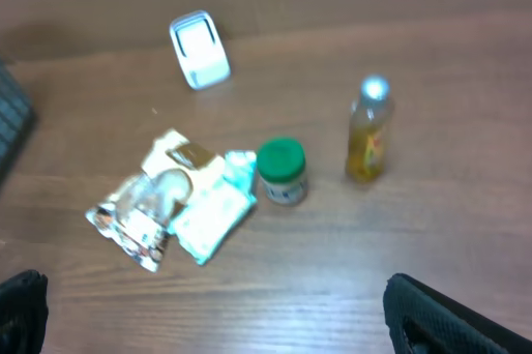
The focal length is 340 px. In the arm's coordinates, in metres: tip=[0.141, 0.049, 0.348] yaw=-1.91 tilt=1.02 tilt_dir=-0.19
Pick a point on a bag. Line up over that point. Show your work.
Bag: pixel (154, 205)
Spot straight below the gripper: below the image
Error right in the image ≈ -0.198 m
Error up in the image ≈ 0.213 m
Image right, in the arm's axes = (cos(yaw), sin(yaw)) = (cos(-1.91), sin(-1.91)) = (-0.333, -0.943)
Image up, in the arm's axes = (-sin(yaw), cos(yaw)) = (0.943, -0.333)
Move = error right × image right + error up × image up = -0.198 × (-0.333, -0.943) + 0.213 × (0.943, -0.333) = (0.267, 0.116) m
Target = tip + move = (0.141, 0.049) + (0.267, 0.116) = (0.408, 0.165) m
Distance to move = √(0.267² + 0.116²) = 0.291 m
Lined up to begin with (within 0.02 m)? 0.291 ≥ 0.02, so no
